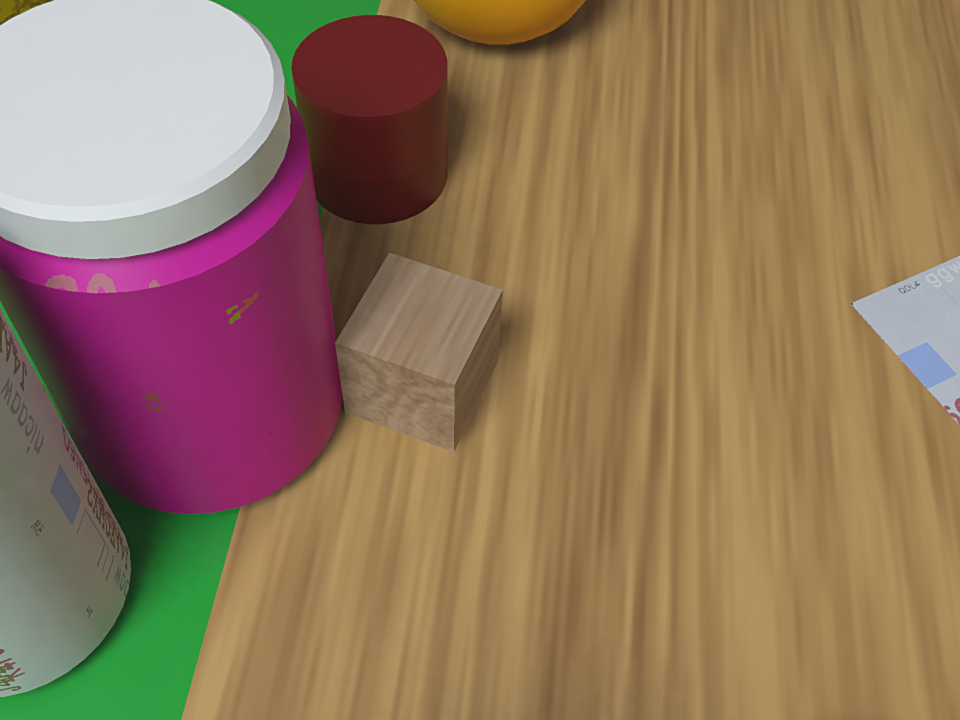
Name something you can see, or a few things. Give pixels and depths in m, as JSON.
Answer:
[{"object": "cylinder", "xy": [374, 116], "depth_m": 0.333}, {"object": "jar", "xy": [166, 248], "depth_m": 0.221}]

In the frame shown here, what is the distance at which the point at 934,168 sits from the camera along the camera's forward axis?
395 mm

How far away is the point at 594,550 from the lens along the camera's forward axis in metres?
0.30

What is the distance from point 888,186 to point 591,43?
128 millimetres

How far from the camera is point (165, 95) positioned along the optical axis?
8.89 inches

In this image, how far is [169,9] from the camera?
242 millimetres

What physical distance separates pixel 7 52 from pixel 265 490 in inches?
5.14

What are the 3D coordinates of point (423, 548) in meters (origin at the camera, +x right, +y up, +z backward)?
(-0.016, -0.053, -0.302)

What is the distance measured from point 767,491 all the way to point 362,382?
12.2 centimetres

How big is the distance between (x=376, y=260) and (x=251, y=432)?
103 millimetres

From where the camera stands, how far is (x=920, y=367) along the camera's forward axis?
34.2cm

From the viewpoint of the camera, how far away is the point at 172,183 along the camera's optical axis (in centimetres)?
21.1

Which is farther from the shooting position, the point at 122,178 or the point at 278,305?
the point at 278,305

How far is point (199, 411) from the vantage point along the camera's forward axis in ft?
0.85

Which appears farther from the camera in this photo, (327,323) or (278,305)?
(327,323)

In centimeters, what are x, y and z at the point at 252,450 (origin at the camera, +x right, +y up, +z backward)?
(-6.0, -2.4, -28.3)

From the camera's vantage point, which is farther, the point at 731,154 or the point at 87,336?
the point at 731,154

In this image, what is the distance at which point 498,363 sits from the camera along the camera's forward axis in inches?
13.37
